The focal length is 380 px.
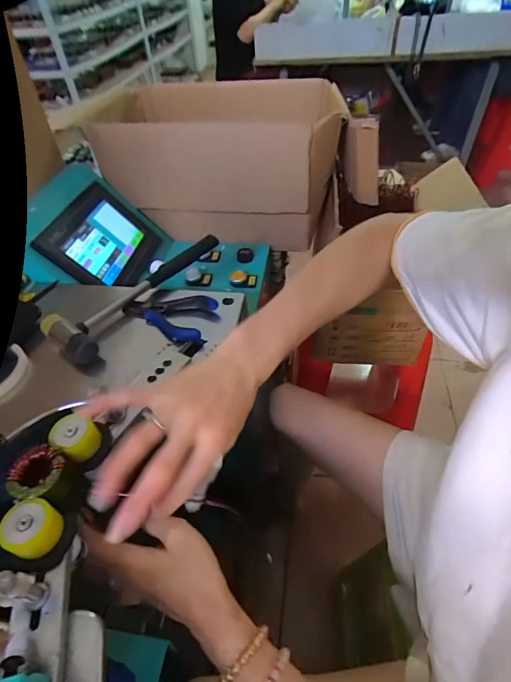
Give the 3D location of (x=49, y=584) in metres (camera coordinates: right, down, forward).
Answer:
(-0.147, 0.173, 0.270)

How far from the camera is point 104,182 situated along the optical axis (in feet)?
2.194

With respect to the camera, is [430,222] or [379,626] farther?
[379,626]

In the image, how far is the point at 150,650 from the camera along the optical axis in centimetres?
40.7

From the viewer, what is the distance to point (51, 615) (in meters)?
0.260

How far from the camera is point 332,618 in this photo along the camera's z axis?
2.703ft

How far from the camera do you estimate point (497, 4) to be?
1646mm

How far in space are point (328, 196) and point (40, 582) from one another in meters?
0.747

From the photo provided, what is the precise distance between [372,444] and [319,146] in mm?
493

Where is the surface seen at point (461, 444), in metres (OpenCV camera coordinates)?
(0.164, 0.082, 0.302)

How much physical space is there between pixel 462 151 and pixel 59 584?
2.576 meters

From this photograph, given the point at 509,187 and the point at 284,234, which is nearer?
the point at 284,234

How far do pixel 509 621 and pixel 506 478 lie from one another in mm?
97

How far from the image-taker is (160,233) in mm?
727

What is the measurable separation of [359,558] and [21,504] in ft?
2.753

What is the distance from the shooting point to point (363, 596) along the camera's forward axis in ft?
2.793

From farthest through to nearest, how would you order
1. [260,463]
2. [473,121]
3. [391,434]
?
[473,121] > [260,463] > [391,434]

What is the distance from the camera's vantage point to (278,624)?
0.806 meters

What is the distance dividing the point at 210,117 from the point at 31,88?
1.215ft

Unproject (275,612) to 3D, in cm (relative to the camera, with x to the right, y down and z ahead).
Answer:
(4.4, 58.7, 82.2)

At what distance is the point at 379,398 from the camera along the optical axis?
1.459 metres

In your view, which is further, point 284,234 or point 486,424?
point 284,234

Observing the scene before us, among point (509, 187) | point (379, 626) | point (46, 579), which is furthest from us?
point (509, 187)
